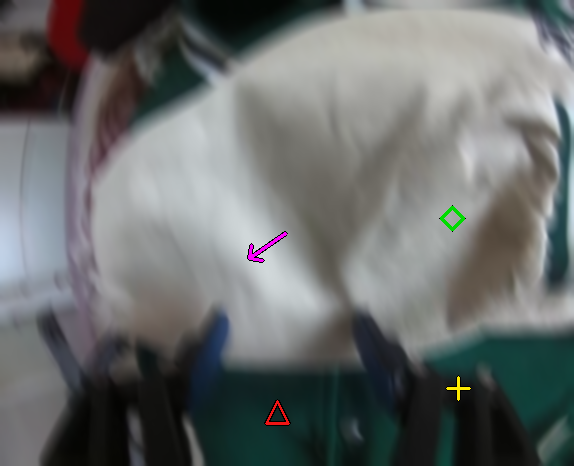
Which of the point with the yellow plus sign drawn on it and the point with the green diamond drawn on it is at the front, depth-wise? the point with the yellow plus sign drawn on it
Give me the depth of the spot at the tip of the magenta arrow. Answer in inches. 5.7 inches
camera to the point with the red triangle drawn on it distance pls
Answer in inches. 5.8 inches
